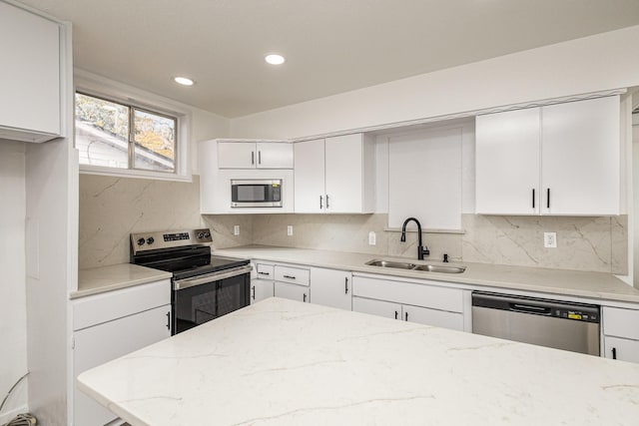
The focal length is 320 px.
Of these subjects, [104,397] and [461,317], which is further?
[461,317]

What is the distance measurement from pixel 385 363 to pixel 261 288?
2371 millimetres

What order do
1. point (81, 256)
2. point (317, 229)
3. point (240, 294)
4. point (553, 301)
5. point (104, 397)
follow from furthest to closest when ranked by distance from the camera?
1. point (317, 229)
2. point (240, 294)
3. point (81, 256)
4. point (553, 301)
5. point (104, 397)

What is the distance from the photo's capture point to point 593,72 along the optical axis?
208cm

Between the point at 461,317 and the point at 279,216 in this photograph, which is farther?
the point at 279,216

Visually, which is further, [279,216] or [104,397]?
[279,216]

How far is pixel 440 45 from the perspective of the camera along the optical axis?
2207 mm

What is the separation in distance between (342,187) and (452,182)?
98 centimetres

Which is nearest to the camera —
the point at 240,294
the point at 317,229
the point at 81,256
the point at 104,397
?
the point at 104,397

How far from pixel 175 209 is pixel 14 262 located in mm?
1284

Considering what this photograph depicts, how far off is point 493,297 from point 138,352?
6.49 feet

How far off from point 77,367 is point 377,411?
79.2 inches

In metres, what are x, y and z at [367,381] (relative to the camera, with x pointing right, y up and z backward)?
(0.13, -0.45, -0.87)

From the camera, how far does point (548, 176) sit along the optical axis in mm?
2168

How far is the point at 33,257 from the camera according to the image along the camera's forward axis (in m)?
2.15

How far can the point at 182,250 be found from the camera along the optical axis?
126 inches

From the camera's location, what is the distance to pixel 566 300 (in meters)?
1.87

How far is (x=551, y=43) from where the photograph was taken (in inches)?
86.0

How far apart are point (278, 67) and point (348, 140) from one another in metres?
0.91

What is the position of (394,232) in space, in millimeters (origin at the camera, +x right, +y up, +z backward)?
(737, -195, -3143)

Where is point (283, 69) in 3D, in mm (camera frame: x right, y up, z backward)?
(-292, 1154, -2580)

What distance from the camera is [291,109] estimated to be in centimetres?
349

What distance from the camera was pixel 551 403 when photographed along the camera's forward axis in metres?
0.76
